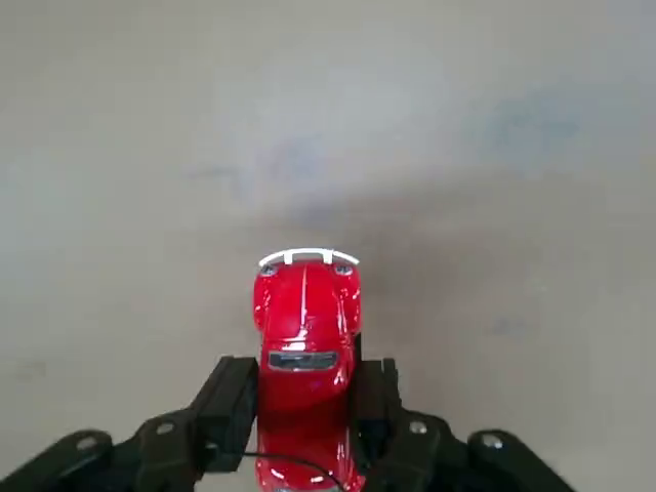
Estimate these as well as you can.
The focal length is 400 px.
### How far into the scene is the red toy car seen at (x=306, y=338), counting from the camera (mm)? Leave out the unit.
131

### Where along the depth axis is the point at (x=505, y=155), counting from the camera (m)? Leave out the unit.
0.358

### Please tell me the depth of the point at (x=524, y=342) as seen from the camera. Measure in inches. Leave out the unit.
15.7

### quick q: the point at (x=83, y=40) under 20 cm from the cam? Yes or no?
No

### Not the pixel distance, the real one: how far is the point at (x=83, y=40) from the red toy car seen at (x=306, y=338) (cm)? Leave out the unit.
37.3

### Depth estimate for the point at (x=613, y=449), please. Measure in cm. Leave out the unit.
42.2

